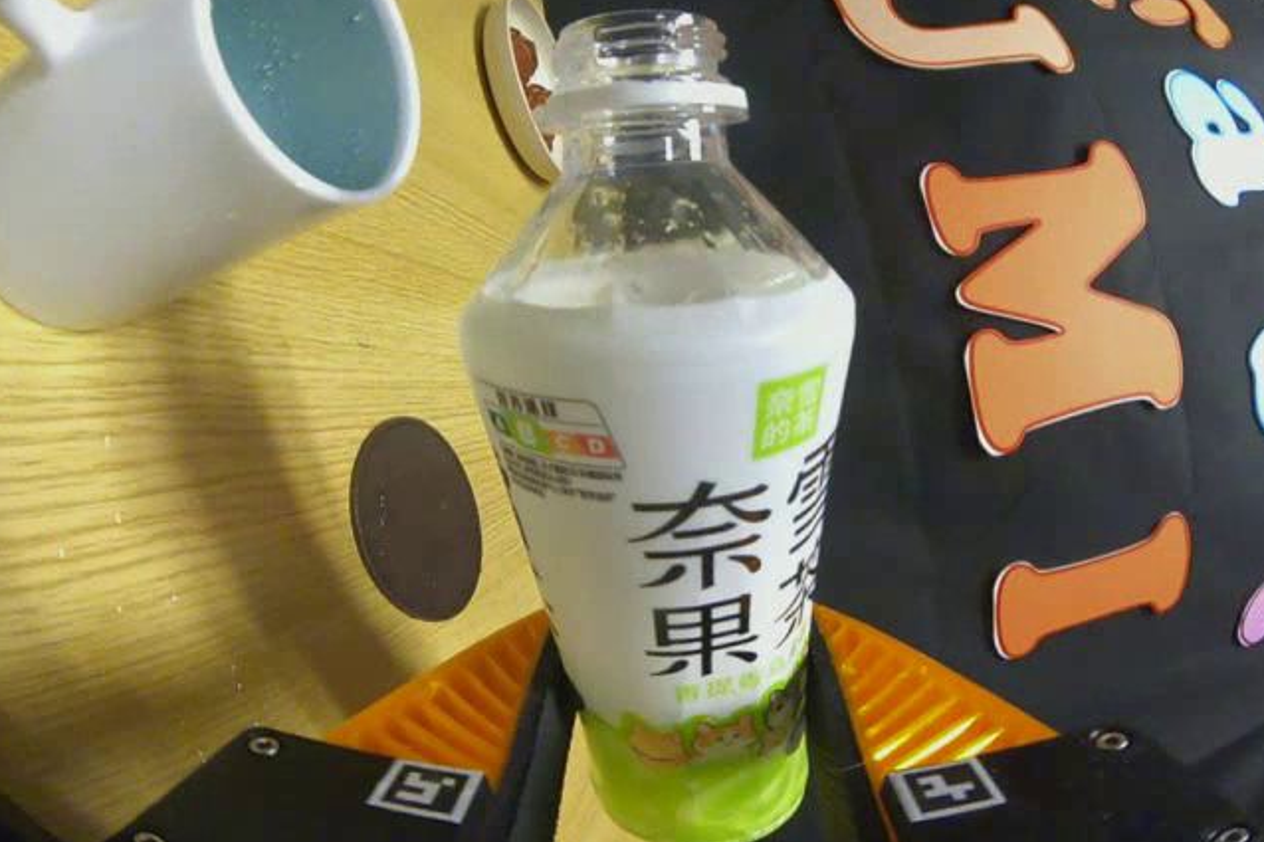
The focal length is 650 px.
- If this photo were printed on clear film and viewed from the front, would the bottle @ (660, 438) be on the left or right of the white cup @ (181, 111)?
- right
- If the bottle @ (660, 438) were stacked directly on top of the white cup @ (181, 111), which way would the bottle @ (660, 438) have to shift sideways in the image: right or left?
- left
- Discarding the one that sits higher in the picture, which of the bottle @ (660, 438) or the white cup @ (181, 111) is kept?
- the bottle
